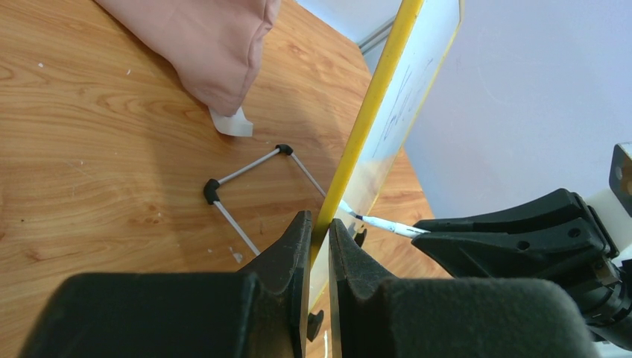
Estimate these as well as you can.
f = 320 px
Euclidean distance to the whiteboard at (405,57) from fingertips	0.078 m
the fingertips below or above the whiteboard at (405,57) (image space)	below
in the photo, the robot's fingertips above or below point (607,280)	above
